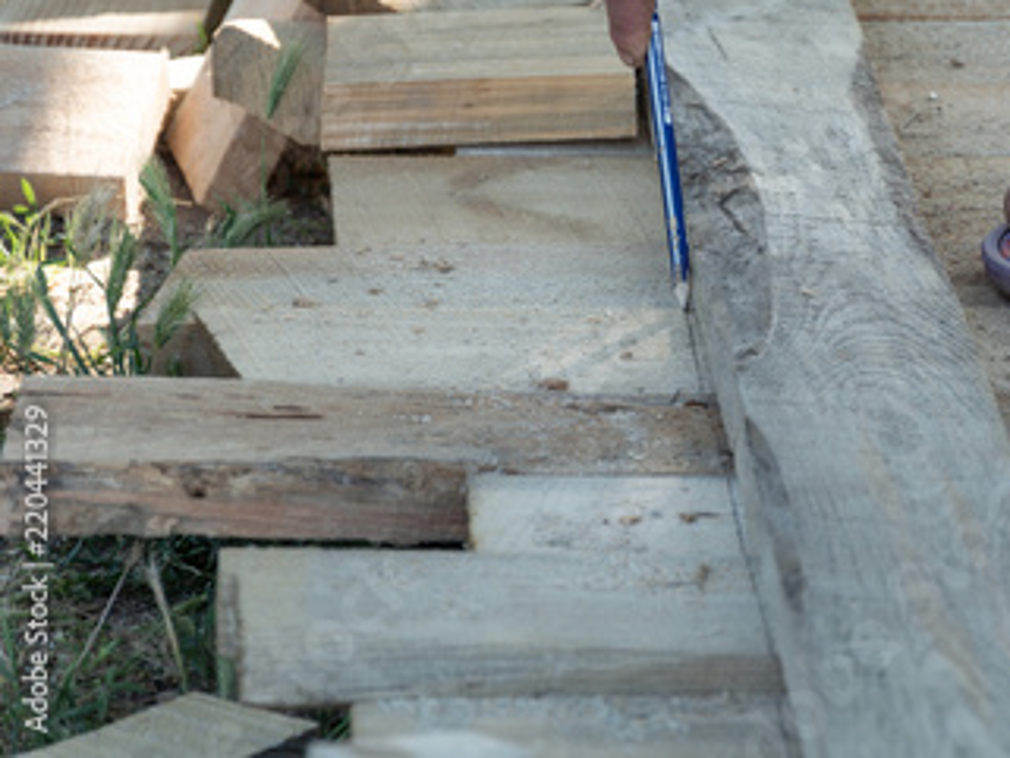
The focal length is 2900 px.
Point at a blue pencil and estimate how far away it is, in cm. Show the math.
Position in the image: (668, 161)
Endpoints: (652, 14), (684, 309)
Size in pixels = sqrt((684 - 652)^2 + (309 - 14)^2) = 297 px
Actual size ≈ 16.4 cm
Depth = focal length * actual size / size in pixels = 2900 * 16.4 / 297 = 160.1 cm
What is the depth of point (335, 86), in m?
1.73
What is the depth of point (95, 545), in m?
1.44
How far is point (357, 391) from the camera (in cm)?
144.9
